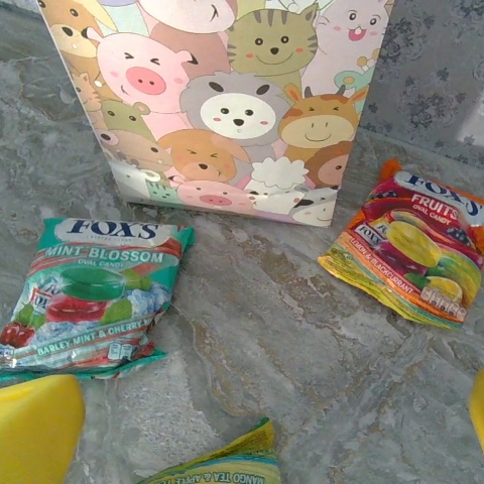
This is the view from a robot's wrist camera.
If the photo were mistakenly rotated 180 degrees and then flipped top-to-bottom, which side of centre would the red-orange packet at (418, 242) be on, right or left?
left
Would the right arm have the shorter reach to the teal packet at (86, 297), if arms stood at the photo's left and right edges?
no
If a box is put right beside the teal packet at (86, 297) on its left-hand side in the picture, is it horizontally closer to the yellow-green packet at (222, 466) than the teal packet at (86, 297) is?
no
Which direction, left or right, would a camera pan that heads toward the red-orange packet at (418, 242)?
right
